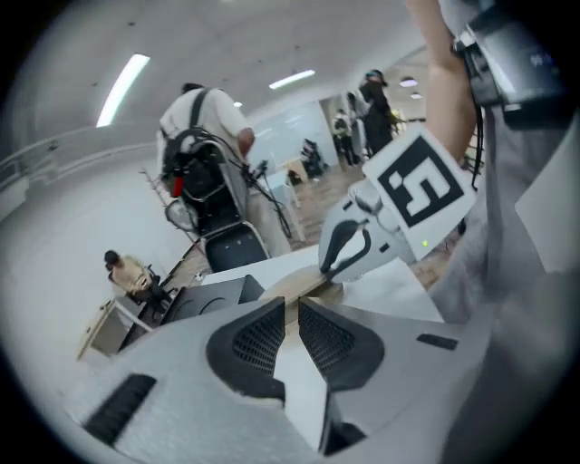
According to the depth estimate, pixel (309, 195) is 284 cm from the camera.
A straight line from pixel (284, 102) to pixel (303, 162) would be 206 cm long.
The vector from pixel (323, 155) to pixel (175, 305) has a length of 477 cm.
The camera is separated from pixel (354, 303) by 22 cm.
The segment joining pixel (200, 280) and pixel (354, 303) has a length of 224 cm.
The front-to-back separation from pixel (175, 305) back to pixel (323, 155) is 376 cm.
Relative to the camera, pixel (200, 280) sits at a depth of 179 cm.
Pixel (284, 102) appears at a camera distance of 329 cm.
